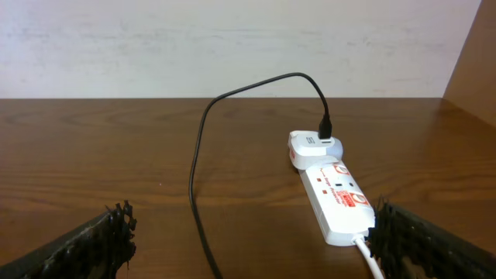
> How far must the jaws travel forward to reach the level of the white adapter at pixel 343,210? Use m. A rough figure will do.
0.15
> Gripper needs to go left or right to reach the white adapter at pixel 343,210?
right
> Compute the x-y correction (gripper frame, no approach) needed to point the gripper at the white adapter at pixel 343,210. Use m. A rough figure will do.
0.11 right, 0.12 down
